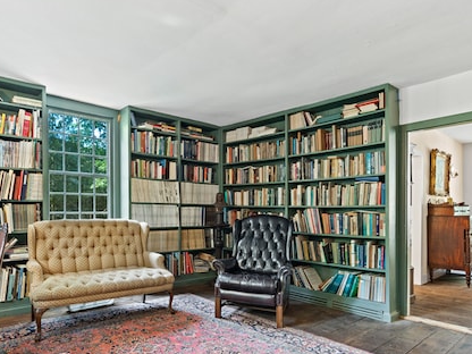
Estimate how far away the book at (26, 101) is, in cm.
346.6
